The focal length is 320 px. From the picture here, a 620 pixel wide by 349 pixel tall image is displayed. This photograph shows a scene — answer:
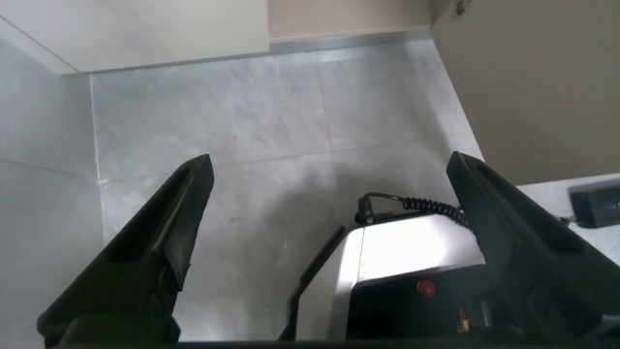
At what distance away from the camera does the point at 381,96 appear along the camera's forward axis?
82.6 cm

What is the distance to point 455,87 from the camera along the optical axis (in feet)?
2.31

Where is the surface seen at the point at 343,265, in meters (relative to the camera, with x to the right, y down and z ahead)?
(0.060, 0.142, 0.516)

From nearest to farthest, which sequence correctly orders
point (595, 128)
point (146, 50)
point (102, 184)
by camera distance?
1. point (595, 128)
2. point (146, 50)
3. point (102, 184)

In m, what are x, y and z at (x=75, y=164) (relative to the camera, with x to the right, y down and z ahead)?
(-0.492, -0.030, 0.670)

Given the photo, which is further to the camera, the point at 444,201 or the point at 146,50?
the point at 444,201

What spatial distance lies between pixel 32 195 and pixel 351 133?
66.2 centimetres

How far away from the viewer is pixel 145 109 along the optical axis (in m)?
0.76

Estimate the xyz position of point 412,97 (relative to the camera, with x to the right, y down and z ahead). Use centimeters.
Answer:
(27.8, -21.3, 83.2)

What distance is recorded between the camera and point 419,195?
0.80m

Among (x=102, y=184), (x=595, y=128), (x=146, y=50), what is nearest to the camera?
(x=595, y=128)

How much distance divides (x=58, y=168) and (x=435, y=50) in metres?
0.93

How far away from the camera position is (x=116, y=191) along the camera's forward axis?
73.9cm

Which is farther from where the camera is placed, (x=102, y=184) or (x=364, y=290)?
(x=102, y=184)

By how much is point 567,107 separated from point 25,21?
2.746 ft

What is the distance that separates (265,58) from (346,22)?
231 mm

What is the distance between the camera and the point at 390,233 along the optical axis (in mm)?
526

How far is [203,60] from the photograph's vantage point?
78.7cm

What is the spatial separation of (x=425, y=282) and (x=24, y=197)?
695 millimetres

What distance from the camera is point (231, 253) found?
0.74 meters

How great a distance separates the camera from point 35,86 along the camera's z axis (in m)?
0.58

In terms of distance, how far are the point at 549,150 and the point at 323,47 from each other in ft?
1.77
